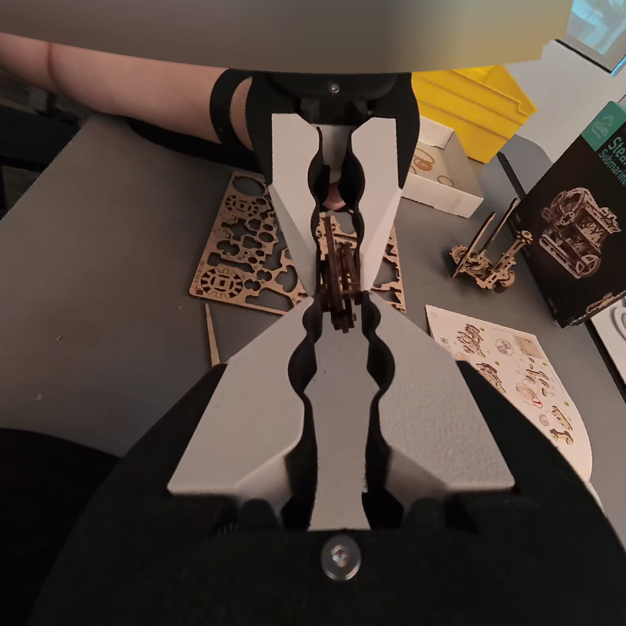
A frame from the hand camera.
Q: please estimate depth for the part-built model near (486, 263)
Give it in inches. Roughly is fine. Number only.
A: 15
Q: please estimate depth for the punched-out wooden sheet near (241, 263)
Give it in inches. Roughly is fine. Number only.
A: 11
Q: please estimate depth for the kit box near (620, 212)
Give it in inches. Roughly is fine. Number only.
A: 13
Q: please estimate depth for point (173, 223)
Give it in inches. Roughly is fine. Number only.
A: 12
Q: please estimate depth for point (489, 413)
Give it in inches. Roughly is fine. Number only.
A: 3
